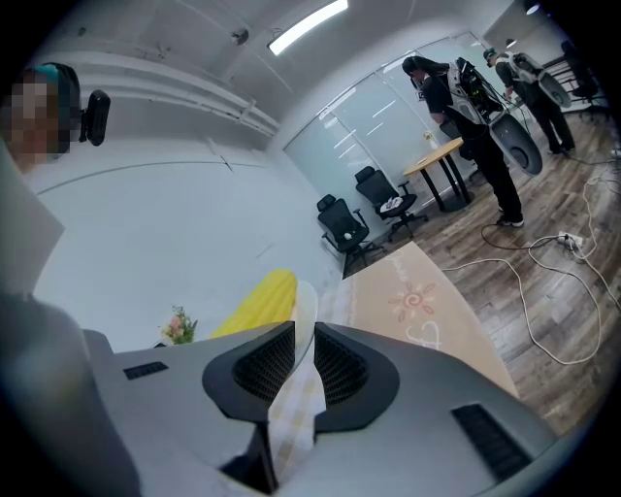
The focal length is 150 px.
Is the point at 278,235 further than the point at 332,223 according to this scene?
No

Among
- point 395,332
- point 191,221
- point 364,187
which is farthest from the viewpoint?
point 364,187

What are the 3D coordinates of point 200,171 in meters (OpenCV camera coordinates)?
(-1.000, -0.712, 1.086)

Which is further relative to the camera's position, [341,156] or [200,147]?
[341,156]

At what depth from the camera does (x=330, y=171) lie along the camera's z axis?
92.22 inches

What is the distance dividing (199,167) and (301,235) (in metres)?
1.334

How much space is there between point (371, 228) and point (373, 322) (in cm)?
241.1

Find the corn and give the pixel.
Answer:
(255, 306)

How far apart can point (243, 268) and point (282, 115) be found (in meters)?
2.804

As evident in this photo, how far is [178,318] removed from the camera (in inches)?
16.92

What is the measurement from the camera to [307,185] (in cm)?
253.6

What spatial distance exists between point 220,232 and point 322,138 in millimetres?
2287

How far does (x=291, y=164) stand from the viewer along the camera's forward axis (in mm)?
2460

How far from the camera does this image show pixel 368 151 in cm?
203.5

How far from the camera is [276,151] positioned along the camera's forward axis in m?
2.440

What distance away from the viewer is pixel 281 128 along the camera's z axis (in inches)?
88.32

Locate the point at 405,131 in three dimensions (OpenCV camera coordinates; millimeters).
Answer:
(1502, -1837, 1707)

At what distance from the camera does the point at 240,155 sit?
175.1cm
